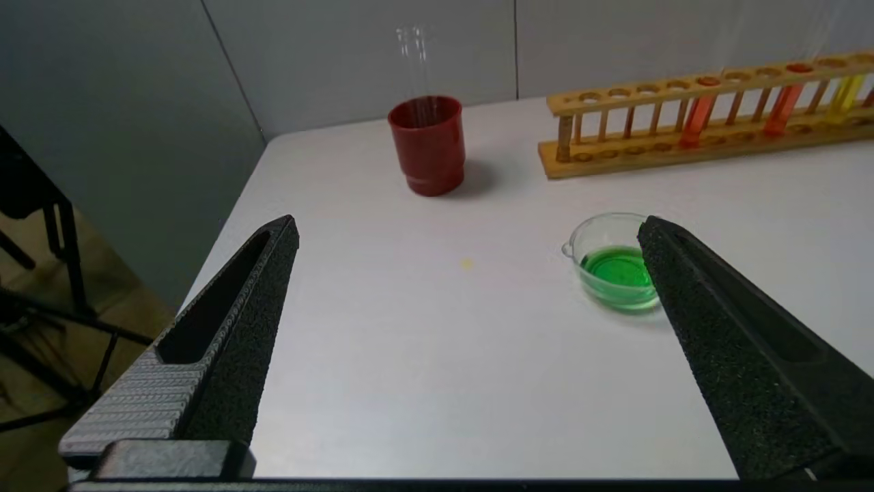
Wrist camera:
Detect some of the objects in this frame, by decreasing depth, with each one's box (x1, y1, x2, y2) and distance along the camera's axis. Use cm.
clear glass tube: [396, 24, 438, 127], 61.1 cm
wooden test tube rack: [538, 53, 874, 178], 54.7 cm
clear glass tube: [764, 1, 845, 136], 47.7 cm
yellow test tube: [826, 74, 865, 124], 46.5 cm
red test tube: [679, 77, 720, 148], 46.2 cm
red plastic cup: [388, 96, 466, 196], 45.1 cm
red test tube: [764, 63, 813, 136], 44.9 cm
glass bowl: [561, 213, 660, 311], 39.9 cm

